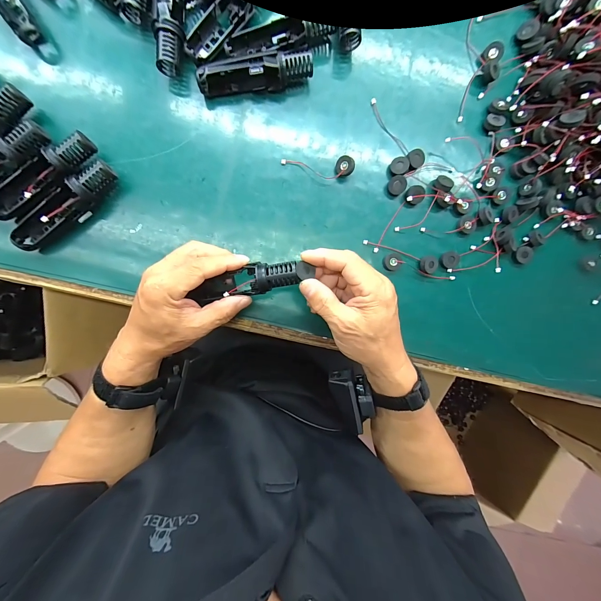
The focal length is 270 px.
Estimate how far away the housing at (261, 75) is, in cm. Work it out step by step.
Edges: (196, 82), (313, 66)
Physical size ≈ 12.6 cm
Size in the image = sqrt((313 - 196)^2 + (82 - 66)^2) = 118 px
Depth = focal length * physical size / size in the image = 270 * 12.6 / 118 = 28.8 cm
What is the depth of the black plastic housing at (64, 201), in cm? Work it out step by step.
Edges: (21, 250), (109, 167)
Physical size ≈ 12.6 cm
Size in the image = sqrt((109 - 21)^2 + (250 - 167)^2) = 121 px
Depth = focal length * physical size / size in the image = 270 * 12.6 / 121 = 28.1 cm
